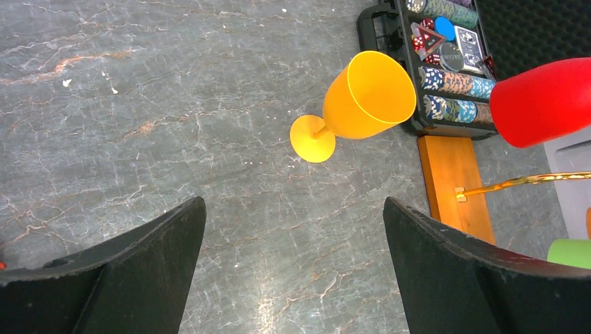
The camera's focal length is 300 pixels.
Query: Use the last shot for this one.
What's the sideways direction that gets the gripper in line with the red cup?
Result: Right
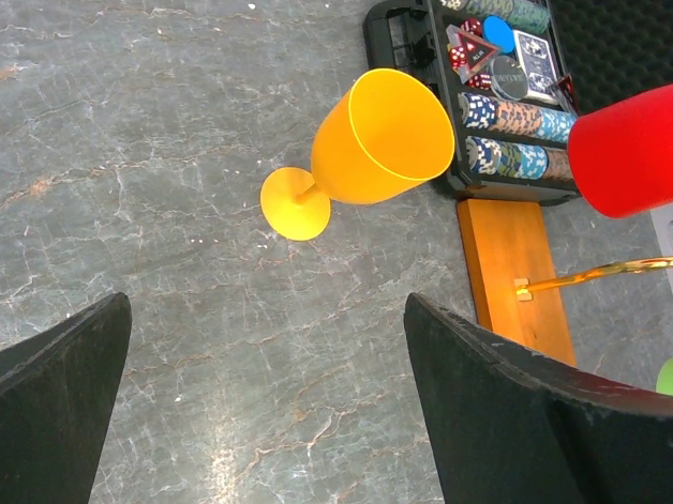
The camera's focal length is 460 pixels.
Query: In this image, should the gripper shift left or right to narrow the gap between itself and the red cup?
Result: Right
